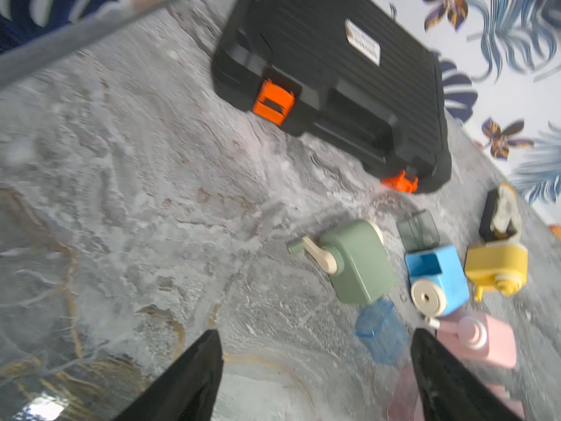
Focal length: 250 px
1. Is the pink pump bottle at pixel <475, 336> located on the left relative to the gripper in this image? True or false?
False.
2. Report the distance the pink pump bottle at pixel <475, 336> lies ahead of the fingertips along the gripper's heading.
About 146 mm.
